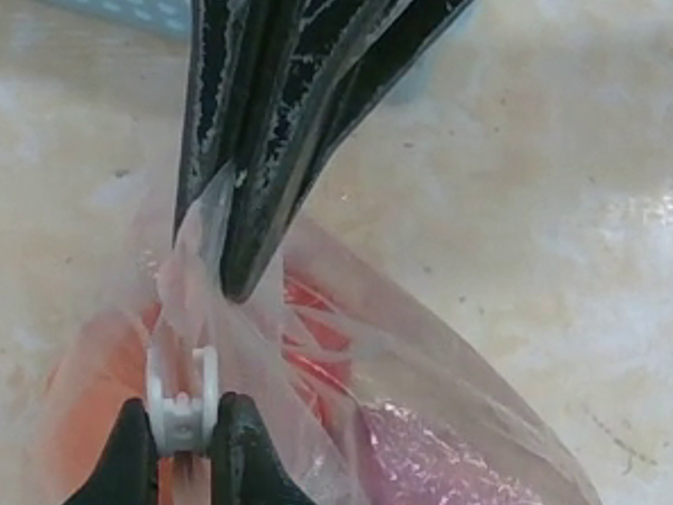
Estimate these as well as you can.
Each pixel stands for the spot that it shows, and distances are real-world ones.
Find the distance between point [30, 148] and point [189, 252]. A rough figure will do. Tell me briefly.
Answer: Looks like 31 cm.
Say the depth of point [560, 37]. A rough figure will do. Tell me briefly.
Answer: Approximately 43 cm.
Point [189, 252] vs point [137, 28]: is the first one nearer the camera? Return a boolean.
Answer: true
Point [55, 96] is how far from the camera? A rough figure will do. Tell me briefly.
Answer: Maybe 43 cm.
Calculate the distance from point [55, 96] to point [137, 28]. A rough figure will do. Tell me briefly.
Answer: Best guess: 5 cm.
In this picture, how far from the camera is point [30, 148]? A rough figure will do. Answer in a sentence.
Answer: It's about 43 cm away.
